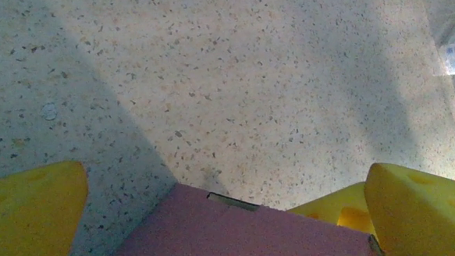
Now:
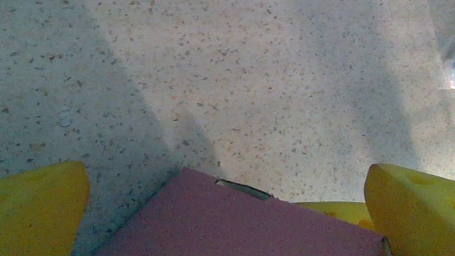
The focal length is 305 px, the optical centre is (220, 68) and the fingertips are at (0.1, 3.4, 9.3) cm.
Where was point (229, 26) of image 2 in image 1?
[218, 14]
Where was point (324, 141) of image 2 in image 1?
[321, 130]
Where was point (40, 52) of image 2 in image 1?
[22, 43]
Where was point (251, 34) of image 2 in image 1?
[242, 22]
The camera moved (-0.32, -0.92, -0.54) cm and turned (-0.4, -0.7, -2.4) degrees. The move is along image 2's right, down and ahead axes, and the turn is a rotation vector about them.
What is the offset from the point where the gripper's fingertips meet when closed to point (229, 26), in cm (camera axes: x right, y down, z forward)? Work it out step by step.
In image 1: (218, 14)
Lens distortion: small
Without the rotation = (218, 14) rotated by (0.4, 0.7, 2.4) degrees = (224, 12)
Shift in y = 12 - 26 = -14 px
Pixels from centre = 12 - 68 = -56 px
Depth = (focal length × move down - pixels from centre × move ahead) / shift = (305 × (-0.92) - (-56) × (-0.54)) / (-14) = (-280.6 - 30.24) / (-14) = -310.84 / (-14) = 22.2 cm
Right of the camera = (x - centre x) × depth / focal length = (229 - 220) × 22.2 / 305 = 0.7 cm
Down from the camera = (y - centre y) × depth / focal length = (26 - 68) × 22.2 / 305 = -3.1 cm
From the fingertips = (right, down, depth) - fingertips = (0.7, -3.1, 22.2) - (0.1, 3.4, 9.3) = (0.6, -6.5, 12.9) cm
Between the fingers? no
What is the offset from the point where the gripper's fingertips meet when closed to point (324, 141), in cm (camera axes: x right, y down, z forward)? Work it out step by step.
In image 1: (321, 130)
Lens distortion: small
Without the rotation = (321, 130) rotated by (0.4, 0.7, 2.4) degrees = (322, 132)
Shift in y = 132 - 141 = -9 px, too small to triangulate
Estimated depth ≈ 26.5 cm
Right of the camera = (x - centre x) × depth / focal length = (324 - 220) × 26.5 / 305 = 9.0 cm
Down from the camera = (y - centre y) × depth / focal length = (141 - 68) × 26.5 / 305 = 6.3 cm
From the fingertips = (right, down, depth) - fingertips = (9.0, 6.3, 26.5) - (0.1, 3.4, 9.3) = (8.9, 2.9, 17.2) cm
Between the fingers? no
